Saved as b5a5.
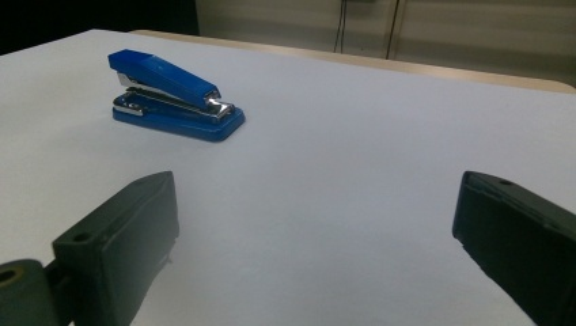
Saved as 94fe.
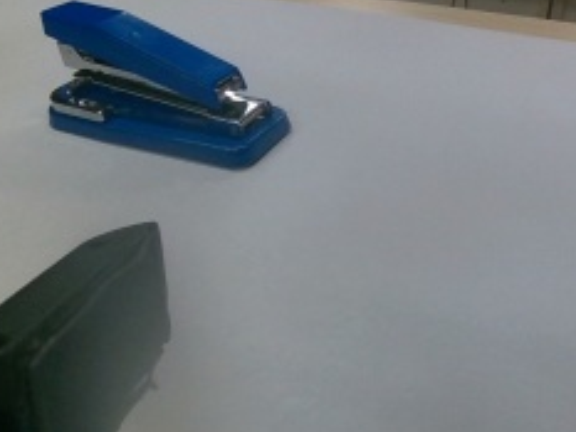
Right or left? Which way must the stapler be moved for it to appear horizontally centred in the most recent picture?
right

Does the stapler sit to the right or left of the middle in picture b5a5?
left

